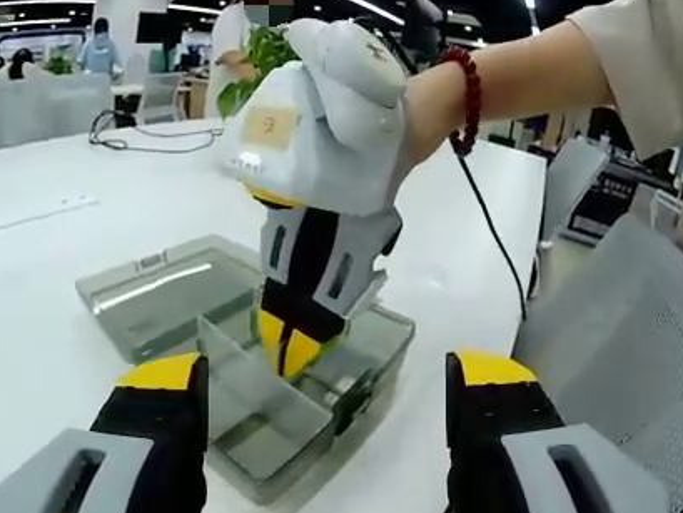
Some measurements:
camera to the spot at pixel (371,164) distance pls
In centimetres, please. 13.4 centimetres
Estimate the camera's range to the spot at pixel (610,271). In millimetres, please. 246 millimetres
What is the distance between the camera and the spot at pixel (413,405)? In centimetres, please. 24.3 centimetres
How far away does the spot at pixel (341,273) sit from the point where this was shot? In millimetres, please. 188 millimetres
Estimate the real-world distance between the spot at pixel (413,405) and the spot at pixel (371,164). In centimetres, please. 18.8 centimetres
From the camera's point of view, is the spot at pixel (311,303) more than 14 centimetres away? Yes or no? Yes
